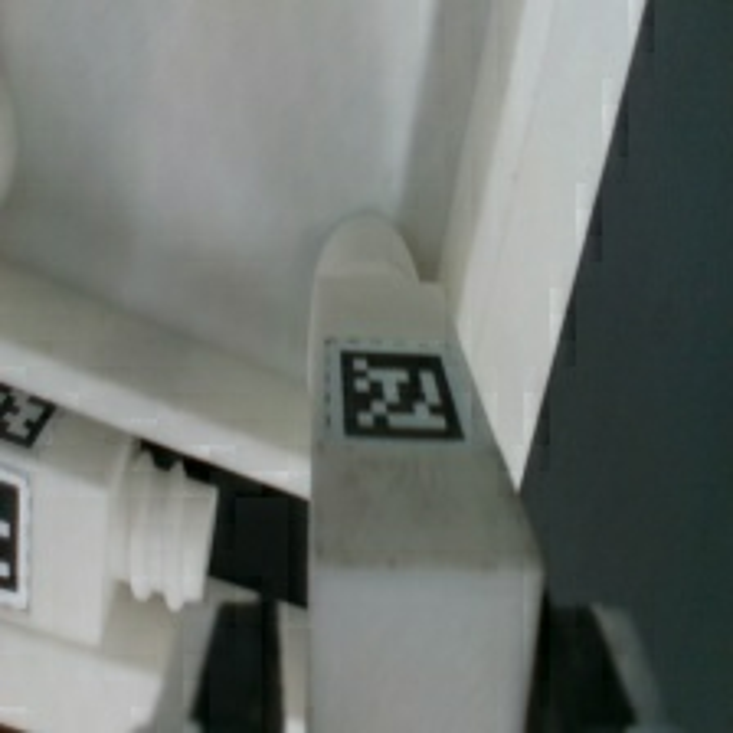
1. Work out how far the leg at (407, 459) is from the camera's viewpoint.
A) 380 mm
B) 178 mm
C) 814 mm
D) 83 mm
D
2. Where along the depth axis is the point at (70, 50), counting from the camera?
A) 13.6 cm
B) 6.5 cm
A
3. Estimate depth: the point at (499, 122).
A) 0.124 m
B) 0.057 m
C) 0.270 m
A
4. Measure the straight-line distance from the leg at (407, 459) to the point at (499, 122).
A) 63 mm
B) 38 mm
A
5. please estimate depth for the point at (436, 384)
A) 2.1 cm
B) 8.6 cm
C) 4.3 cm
B
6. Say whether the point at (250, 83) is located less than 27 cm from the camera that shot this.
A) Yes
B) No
A
